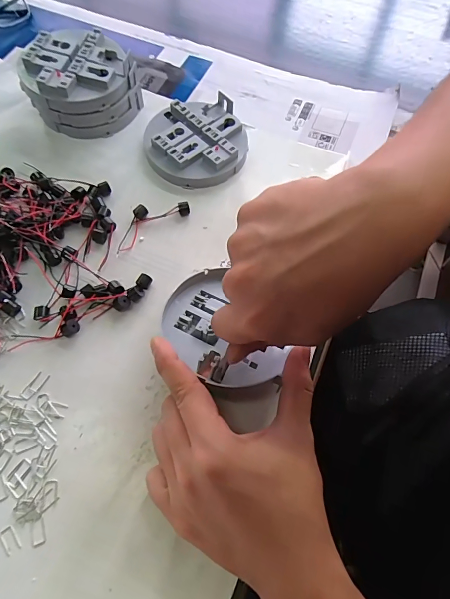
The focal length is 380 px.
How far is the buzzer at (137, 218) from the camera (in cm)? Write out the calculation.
Edge pixels: (142, 204), (117, 254)
Real size: about 5.1 cm
Apparent size = sqrt((142 - 117)^2 + (254 - 204)^2) = 56 px
Distance = focal length * real size / apparent size = 380 * 5.1 / 56 = 34.6 cm
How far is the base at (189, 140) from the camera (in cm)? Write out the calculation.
Edge pixels: (143, 140), (248, 140)
Real size: about 10.6 cm
Apparent size = 248 - 143 = 105 px
Distance = focal length * real size / apparent size = 380 * 10.6 / 105 = 38.4 cm
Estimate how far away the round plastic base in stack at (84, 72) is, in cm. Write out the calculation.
Edge pixels: (17, 72), (136, 72)
Real size: about 11.7 cm
Apparent size = 136 - 17 = 119 px
Distance = focal length * real size / apparent size = 380 * 11.7 / 119 = 37.4 cm
